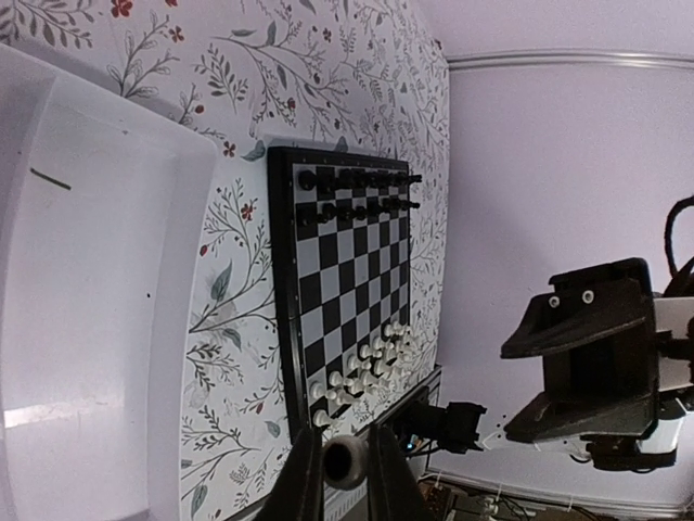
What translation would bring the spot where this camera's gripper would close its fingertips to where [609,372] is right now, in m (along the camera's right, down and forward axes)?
(0.139, 0.010, 0.059)

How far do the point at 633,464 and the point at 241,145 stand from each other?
60.6 centimetres

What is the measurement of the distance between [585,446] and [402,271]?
376 millimetres

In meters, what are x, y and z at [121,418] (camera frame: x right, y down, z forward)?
(-0.136, 0.100, 0.183)

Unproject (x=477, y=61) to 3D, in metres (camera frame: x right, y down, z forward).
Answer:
(0.320, -0.464, 0.765)

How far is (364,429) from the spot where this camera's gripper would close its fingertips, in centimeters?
43.8

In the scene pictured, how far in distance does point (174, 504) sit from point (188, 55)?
0.955 ft

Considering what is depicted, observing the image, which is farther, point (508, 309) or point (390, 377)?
point (508, 309)

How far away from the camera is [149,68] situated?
18.6 cm

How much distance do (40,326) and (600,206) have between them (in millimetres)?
867

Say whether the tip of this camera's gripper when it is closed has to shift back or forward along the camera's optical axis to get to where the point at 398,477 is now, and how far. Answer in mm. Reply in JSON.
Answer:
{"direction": "back", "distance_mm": 26}

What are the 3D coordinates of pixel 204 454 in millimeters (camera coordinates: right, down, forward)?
(-107, 152, 242)

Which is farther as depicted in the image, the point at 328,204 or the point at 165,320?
the point at 328,204

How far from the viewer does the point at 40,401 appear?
0.139 metres

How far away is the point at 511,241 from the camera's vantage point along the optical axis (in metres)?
0.741

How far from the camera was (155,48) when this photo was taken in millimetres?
187

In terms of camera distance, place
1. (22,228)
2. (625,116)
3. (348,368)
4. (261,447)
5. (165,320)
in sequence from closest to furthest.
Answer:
(22,228) → (165,320) → (261,447) → (348,368) → (625,116)

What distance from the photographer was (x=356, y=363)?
39.2 centimetres

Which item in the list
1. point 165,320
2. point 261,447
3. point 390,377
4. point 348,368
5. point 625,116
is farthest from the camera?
point 625,116

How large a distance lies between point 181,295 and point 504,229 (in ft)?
2.335

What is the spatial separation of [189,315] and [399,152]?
41.7 cm

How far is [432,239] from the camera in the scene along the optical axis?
680mm

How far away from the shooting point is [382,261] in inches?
17.81

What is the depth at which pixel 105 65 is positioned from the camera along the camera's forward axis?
161mm

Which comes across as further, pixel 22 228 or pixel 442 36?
pixel 442 36

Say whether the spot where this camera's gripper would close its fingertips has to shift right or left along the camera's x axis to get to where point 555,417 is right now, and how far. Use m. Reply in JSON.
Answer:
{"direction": "right", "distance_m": 0.096}

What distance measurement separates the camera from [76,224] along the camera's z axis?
0.524ft
